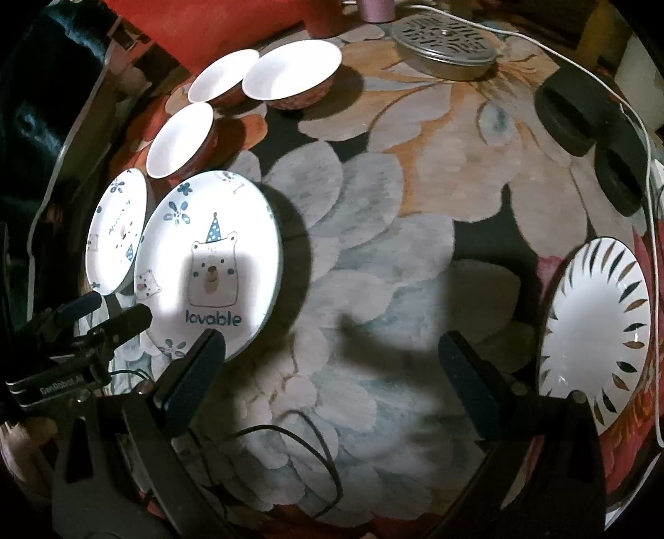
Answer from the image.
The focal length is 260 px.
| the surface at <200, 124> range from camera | 25.2 cm |
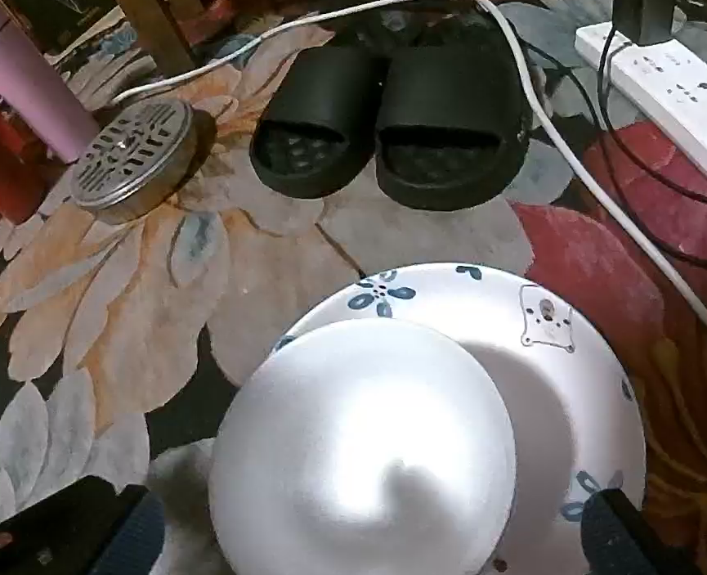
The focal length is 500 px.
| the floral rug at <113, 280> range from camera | 39.3 cm |
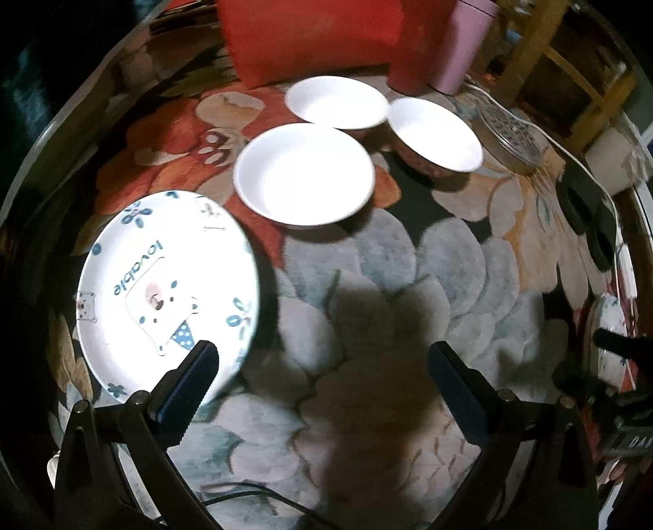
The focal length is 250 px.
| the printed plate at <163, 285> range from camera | 18.9 cm |
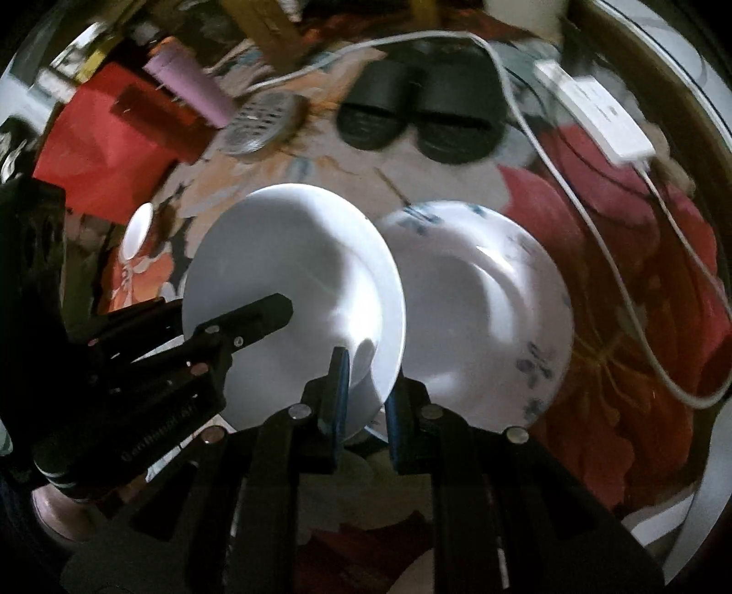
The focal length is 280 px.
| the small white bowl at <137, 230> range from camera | 41.6 cm |
